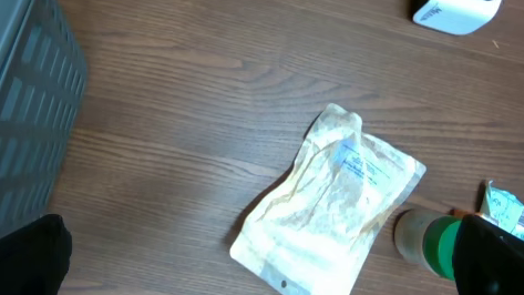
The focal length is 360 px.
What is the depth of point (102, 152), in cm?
41.7
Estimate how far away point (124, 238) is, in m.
0.41
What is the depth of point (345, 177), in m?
0.42
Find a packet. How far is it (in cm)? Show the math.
Location: (314, 224)
Edge pixels: (285, 180), (373, 242)
Span in the image = √((373 − 285)² + (242 − 180)²) = 108 px
Actual span ≈ 12.3 cm
Distance = focal length × actual span / span in the image = 360 × 12.3 / 108 = 41.0 cm
